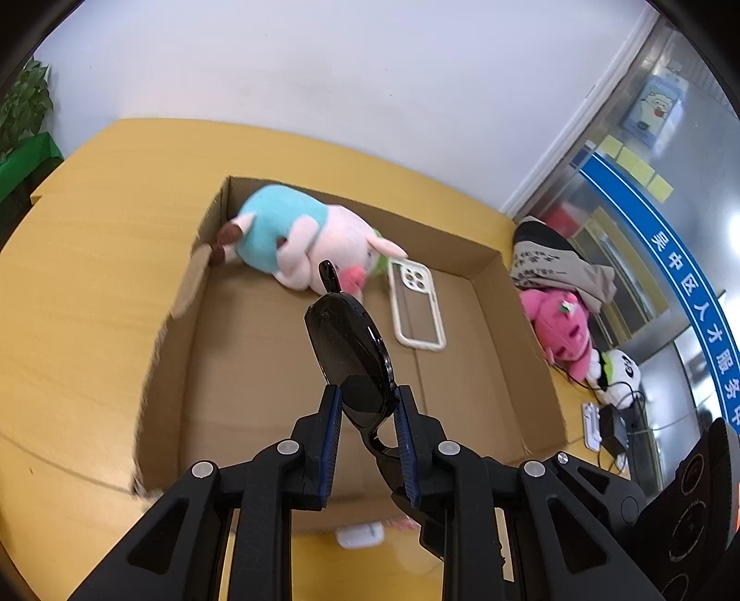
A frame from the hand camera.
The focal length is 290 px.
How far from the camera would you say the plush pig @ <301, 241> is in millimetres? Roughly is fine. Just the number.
272
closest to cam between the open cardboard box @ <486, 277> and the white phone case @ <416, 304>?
white phone case
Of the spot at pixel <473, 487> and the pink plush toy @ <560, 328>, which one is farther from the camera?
pink plush toy @ <560, 328>
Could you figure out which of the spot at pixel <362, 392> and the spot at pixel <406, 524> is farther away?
spot at pixel <406, 524>
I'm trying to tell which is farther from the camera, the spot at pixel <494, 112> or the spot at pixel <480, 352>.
spot at pixel <494, 112>
